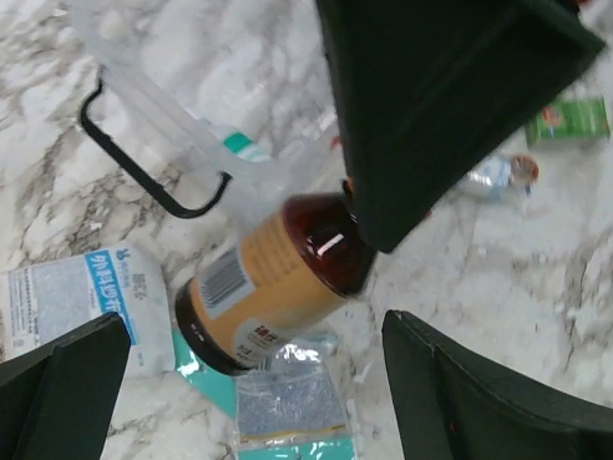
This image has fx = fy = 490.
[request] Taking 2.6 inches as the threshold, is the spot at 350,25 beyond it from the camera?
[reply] Yes
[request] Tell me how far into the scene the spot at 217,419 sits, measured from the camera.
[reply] Around 316 millimeters
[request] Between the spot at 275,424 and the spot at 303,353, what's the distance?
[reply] Around 49 millimeters
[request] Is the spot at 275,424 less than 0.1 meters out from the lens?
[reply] No
